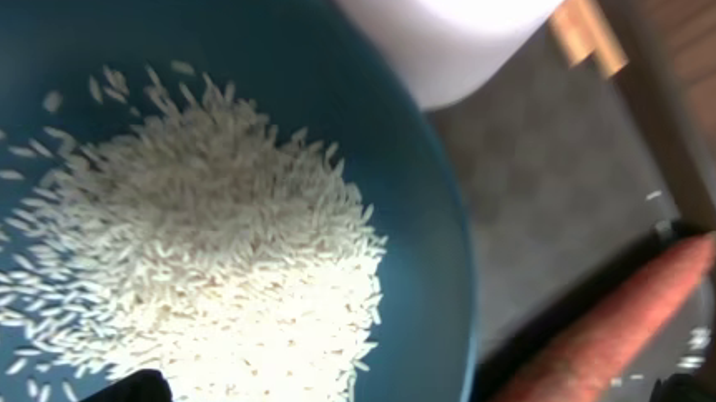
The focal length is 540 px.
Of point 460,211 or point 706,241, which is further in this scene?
point 706,241

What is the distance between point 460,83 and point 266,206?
0.234ft

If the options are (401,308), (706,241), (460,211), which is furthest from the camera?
(706,241)

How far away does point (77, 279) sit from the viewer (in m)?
0.174

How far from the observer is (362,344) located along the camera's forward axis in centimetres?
17.4

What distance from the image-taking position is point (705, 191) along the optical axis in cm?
18.2

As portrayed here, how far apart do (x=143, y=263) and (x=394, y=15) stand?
11.2 centimetres

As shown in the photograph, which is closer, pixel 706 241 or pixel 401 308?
pixel 401 308

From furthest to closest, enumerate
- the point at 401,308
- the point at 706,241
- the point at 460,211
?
the point at 706,241 → the point at 401,308 → the point at 460,211

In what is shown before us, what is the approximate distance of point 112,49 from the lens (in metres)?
0.163

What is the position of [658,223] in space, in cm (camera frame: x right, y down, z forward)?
(11.3, 0.8, 19.2)

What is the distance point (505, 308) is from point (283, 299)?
0.256 ft

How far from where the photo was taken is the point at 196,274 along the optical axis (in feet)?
0.576

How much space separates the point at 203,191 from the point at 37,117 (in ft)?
0.169

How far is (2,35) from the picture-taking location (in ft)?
0.506

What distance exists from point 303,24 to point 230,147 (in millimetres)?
54

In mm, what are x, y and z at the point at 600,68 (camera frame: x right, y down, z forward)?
(87, -47, 186)

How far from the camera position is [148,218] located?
0.569ft

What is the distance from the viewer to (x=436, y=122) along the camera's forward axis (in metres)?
0.184

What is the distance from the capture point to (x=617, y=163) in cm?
19.0

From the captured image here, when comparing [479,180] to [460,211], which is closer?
[460,211]

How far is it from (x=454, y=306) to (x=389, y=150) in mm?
46

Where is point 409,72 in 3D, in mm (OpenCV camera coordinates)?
(14, -34, 141)
